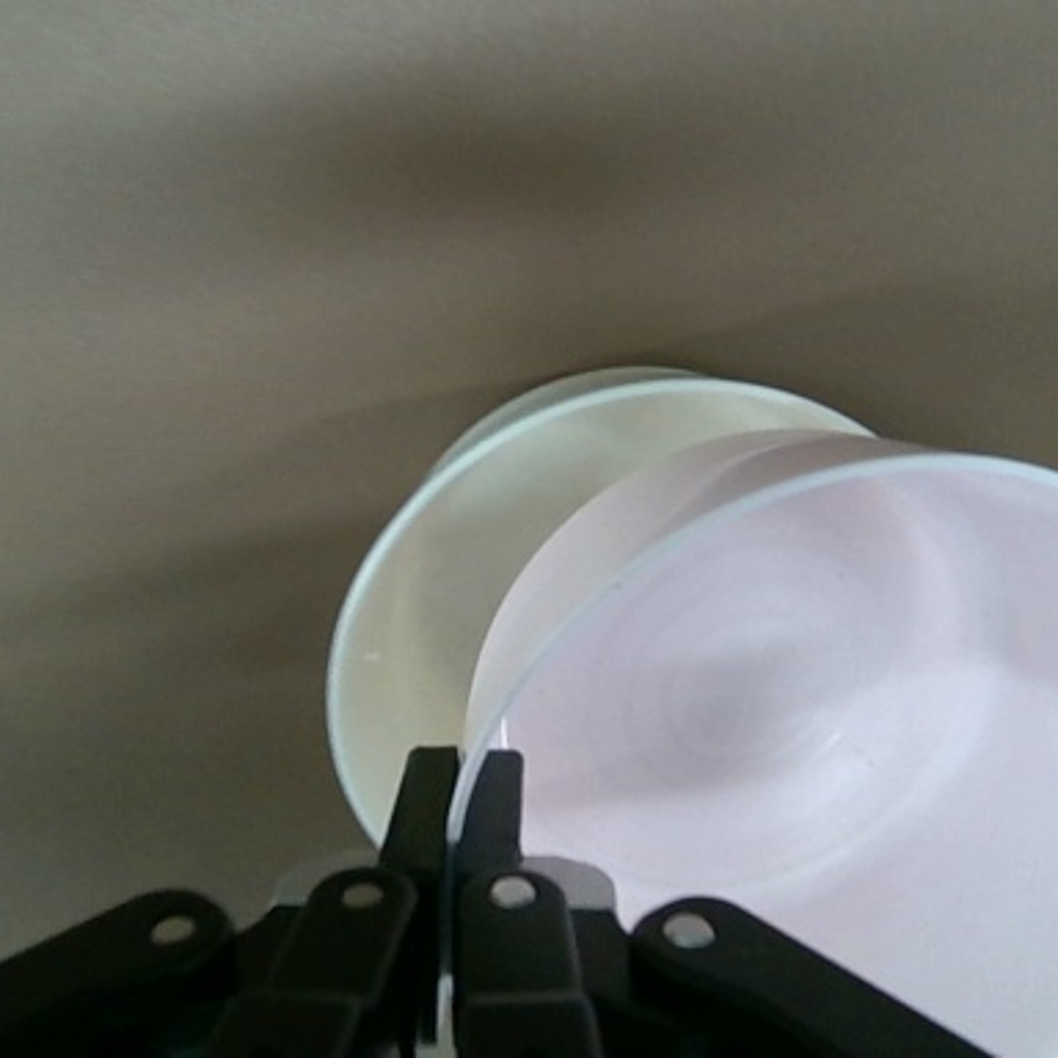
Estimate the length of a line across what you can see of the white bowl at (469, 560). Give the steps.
Actual size ≈ 10.9 cm
Edges: (325, 717), (726, 381)
Apparent size = √((726 - 325)² + (717 - 381)²) = 523 px
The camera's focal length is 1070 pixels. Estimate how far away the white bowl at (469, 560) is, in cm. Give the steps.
Depth = focal length × actual size / apparent size = 1070 × 10.9 / 523 = 22.3 cm
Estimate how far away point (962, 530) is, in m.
0.194
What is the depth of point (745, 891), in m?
0.207
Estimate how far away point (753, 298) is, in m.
0.220
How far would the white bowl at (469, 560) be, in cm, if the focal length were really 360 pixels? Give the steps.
Depth = focal length × actual size / apparent size = 360 × 10.9 / 523 = 7.5 cm
